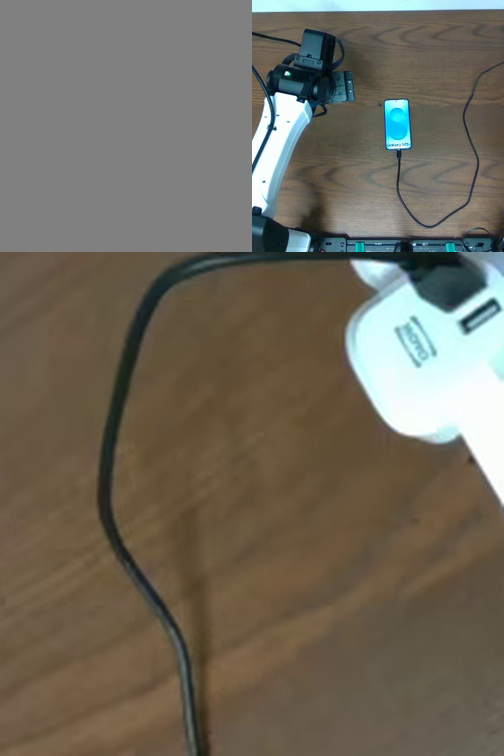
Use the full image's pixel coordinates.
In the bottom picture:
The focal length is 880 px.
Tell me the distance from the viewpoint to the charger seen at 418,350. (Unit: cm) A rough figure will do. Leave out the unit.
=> 28
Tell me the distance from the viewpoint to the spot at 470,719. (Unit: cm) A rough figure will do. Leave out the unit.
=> 32
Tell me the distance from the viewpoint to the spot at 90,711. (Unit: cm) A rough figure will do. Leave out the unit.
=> 40
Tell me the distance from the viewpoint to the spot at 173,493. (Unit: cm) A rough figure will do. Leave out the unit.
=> 39
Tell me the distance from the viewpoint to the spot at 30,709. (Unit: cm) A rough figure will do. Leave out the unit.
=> 42
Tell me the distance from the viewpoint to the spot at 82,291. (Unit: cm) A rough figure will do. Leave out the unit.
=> 42
